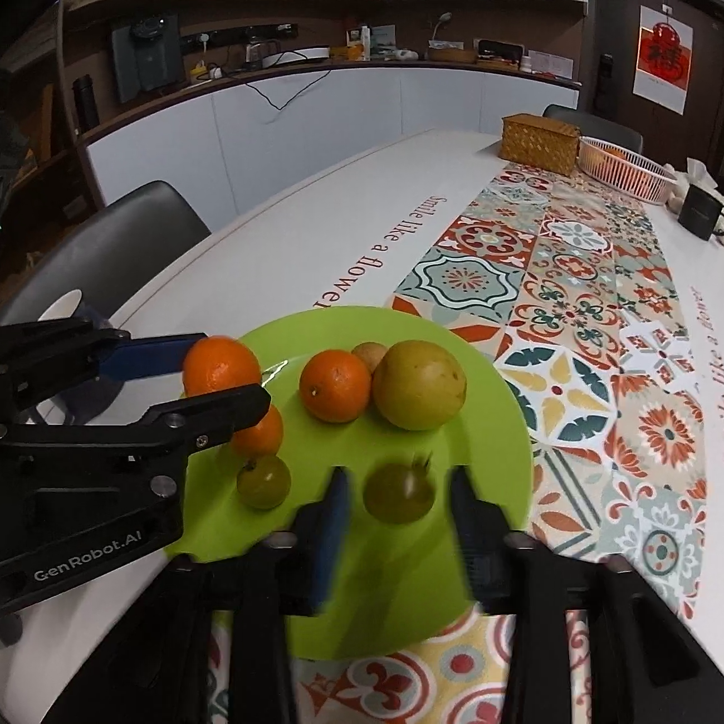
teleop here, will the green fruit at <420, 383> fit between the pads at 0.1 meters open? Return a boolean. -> True
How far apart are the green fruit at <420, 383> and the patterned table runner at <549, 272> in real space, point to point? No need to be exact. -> 0.23 meters.
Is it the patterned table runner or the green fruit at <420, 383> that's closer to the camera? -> The green fruit.
